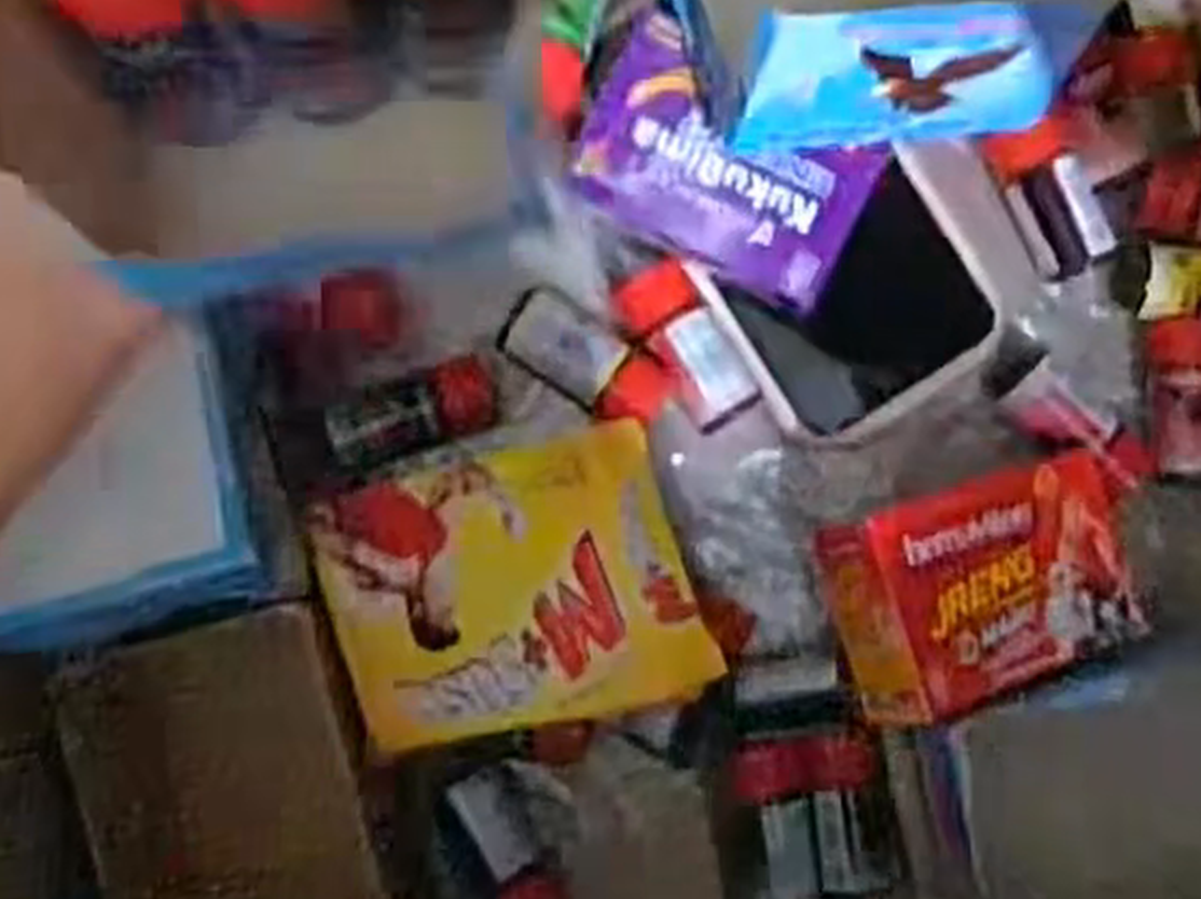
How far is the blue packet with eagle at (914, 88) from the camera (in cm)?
39.3
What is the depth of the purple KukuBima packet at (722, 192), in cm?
41.9
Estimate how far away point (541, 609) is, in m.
0.370
